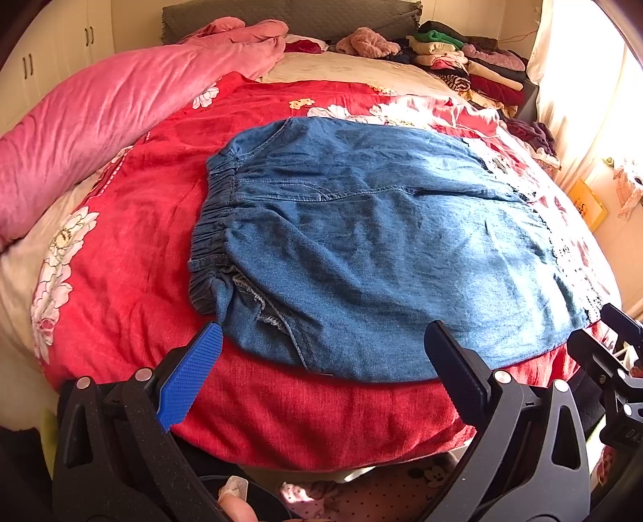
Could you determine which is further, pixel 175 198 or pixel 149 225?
pixel 175 198

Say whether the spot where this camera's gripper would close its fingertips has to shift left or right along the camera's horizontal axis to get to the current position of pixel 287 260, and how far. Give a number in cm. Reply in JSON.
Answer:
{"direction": "left", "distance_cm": 2.4}

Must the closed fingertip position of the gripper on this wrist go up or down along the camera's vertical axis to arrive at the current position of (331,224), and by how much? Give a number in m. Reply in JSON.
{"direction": "up", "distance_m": 0.063}

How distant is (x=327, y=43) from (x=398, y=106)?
1.563 meters

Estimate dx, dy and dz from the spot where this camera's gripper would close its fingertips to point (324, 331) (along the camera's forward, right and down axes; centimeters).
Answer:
(2.0, 0.2, 1.2)

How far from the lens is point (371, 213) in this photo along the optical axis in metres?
0.223

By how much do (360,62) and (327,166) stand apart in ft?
4.062

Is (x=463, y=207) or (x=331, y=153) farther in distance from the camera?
(x=331, y=153)

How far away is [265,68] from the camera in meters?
0.707

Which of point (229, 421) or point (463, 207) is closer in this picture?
point (229, 421)

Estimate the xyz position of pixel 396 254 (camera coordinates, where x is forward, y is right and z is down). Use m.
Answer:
(0.205, 0.065, -0.002)

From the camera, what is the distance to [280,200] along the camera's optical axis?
0.224 m

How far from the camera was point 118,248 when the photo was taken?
0.192 meters

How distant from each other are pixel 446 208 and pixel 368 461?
26.1 centimetres

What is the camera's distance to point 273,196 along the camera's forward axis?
0.741ft

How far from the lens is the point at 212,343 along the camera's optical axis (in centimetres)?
9.8

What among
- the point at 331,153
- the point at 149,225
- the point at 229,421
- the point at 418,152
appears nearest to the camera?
the point at 229,421

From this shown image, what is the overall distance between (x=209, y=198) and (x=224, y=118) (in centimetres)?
20.0

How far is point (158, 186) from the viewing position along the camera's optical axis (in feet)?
0.841

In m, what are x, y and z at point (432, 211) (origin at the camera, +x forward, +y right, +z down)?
(0.240, 0.118, -0.048)

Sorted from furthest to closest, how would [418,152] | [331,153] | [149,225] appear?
1. [418,152]
2. [331,153]
3. [149,225]

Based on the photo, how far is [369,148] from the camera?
0.306 m

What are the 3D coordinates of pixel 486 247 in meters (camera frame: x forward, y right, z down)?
(0.224, 0.179, -0.010)

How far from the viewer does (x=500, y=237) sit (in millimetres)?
234

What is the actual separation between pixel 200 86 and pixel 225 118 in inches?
9.65

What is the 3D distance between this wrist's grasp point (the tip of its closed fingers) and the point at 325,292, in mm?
46

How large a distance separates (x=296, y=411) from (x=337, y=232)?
0.147 metres
